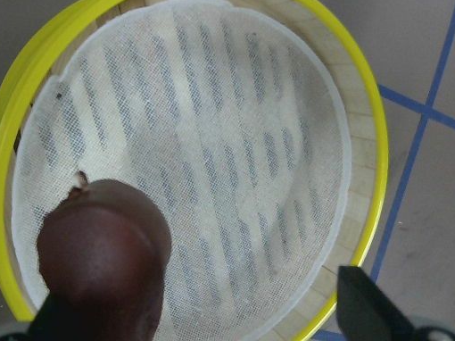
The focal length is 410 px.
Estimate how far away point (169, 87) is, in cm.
22.8
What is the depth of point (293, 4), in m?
0.216
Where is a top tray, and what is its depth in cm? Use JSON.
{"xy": [374, 121], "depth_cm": 24.3}
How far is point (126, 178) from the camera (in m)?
0.227
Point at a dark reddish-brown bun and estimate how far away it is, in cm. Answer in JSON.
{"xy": [103, 246], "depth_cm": 11.5}
